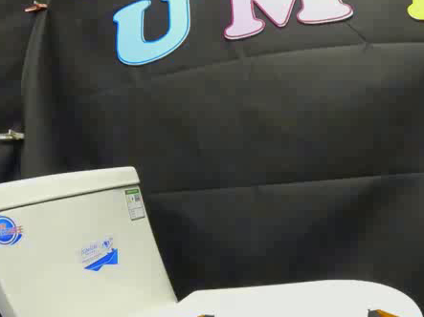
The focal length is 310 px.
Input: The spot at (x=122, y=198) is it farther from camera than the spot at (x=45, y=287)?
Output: yes
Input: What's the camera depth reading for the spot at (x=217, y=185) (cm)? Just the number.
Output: 84.4
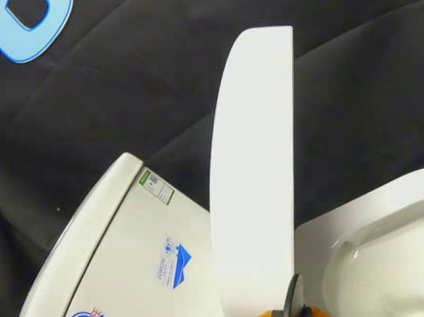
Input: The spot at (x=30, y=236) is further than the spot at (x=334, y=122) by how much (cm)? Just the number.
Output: 29.2
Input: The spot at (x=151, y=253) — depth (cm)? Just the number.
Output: 47.1
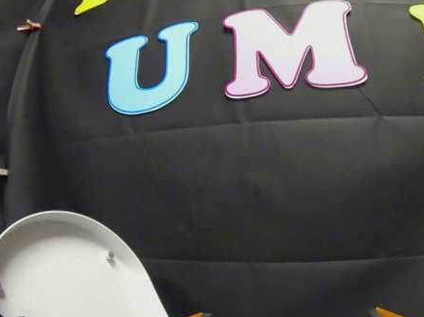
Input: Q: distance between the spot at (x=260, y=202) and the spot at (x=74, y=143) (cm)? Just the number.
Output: 66.3
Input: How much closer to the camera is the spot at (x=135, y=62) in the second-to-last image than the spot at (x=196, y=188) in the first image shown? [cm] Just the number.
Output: 19.6
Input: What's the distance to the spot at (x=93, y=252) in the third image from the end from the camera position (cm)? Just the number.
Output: 51.2
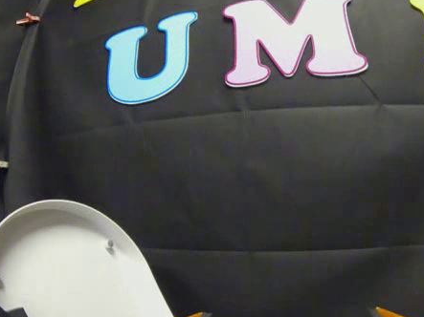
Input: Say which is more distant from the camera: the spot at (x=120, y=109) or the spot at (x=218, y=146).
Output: spot at (x=120, y=109)
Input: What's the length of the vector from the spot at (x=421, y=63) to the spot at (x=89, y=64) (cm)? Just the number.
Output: 100.9
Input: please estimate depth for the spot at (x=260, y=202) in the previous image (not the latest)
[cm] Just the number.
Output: 71.7
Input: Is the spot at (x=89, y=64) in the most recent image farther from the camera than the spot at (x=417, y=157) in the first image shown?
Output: yes
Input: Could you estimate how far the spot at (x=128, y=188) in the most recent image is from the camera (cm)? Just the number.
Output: 86.1
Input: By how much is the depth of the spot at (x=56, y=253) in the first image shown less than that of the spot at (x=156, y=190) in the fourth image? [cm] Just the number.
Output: 38.3
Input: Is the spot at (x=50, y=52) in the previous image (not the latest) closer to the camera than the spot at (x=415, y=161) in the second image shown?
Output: no
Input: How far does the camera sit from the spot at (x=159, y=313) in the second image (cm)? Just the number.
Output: 39.8
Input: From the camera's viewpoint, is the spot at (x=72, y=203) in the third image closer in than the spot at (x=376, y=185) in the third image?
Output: no
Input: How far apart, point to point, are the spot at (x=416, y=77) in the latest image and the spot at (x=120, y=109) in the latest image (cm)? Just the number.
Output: 80.5
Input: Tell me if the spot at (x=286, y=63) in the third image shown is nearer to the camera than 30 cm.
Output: no
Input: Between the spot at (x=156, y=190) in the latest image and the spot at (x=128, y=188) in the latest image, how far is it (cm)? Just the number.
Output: 9.6
